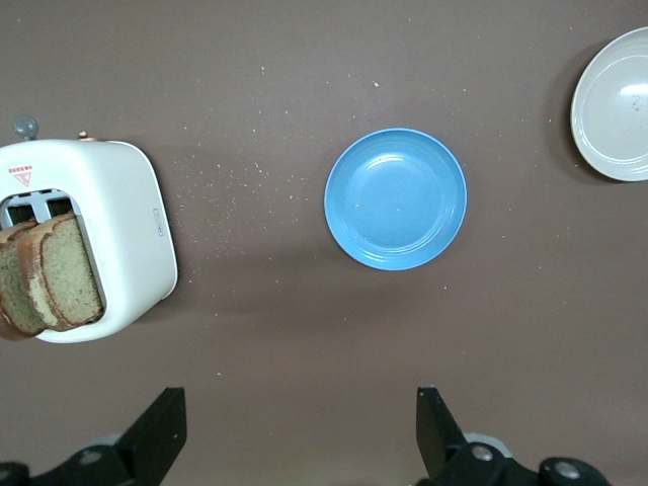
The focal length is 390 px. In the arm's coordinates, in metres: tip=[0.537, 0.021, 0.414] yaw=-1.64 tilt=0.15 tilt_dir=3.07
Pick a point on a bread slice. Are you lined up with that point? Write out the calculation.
Bread slice: pixel (53, 257)
Going straight down, the gripper lands at: (320, 221)
Offset right in the image ≈ -0.247 m
Offset up in the image ≈ 0.007 m, ignoring height (the point only appears below the landing spot because of the viewpoint)
Image right, in the arm's axes = (cos(yaw), sin(yaw)) = (cos(-1.64), sin(-1.64)) = (-0.069, -0.998)
Image up, in the arm's axes = (-sin(yaw), cos(yaw)) = (0.998, -0.069)
Move = offset right · image right + offset up · image up = -0.247 · (-0.069, -0.998) + 0.007 · (0.998, -0.069) = (0.024, 0.246) m
New position = tip + move = (0.537, 0.021) + (0.024, 0.246) = (0.561, 0.267) m
Length of the move = √(0.024² + 0.246²) = 0.247 m
Lined up (within 0.02 m)? 0.247 ≥ 0.02, so no
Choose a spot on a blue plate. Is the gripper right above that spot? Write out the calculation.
Blue plate: pixel (395, 196)
Going straight down, the gripper lands at: (320, 221)
Offset right in the image ≈ 0.108 m
Offset up in the image ≈ 0.034 m
Image right, in the arm's axes = (cos(yaw), sin(yaw)) = (cos(-1.64), sin(-1.64)) = (-0.069, -0.998)
Image up, in the arm's axes = (-sin(yaw), cos(yaw)) = (0.998, -0.069)
Move = offset right · image right + offset up · image up = 0.108 · (-0.069, -0.998) + 0.034 · (0.998, -0.069) = (0.026, -0.110) m
New position = tip + move = (0.537, 0.021) + (0.026, -0.110) = (0.563, -0.089) m
Length of the move = √(0.026² + (-0.110)²) = 0.113 m
Lined up (within 0.02 m)? 0.113 ≥ 0.02, so no
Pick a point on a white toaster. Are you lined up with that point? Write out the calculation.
White toaster: pixel (104, 181)
Going straight down, the gripper lands at: (320, 221)
Offset right in the image ≈ -0.229 m
Offset up in the image ≈ 0.071 m
Image right, in the arm's axes = (cos(yaw), sin(yaw)) = (cos(-1.64), sin(-1.64)) = (-0.069, -0.998)
Image up, in the arm's axes = (-sin(yaw), cos(yaw)) = (0.998, -0.069)
Move = offset right · image right + offset up · image up = -0.229 · (-0.069, -0.998) + 0.071 · (0.998, -0.069) = (0.087, 0.224) m
New position = tip + move = (0.537, 0.021) + (0.087, 0.224) = (0.624, 0.245) m
Length of the move = √(0.087² + 0.224²) = 0.240 m
Lined up (within 0.02 m)? 0.240 ≥ 0.02, so no
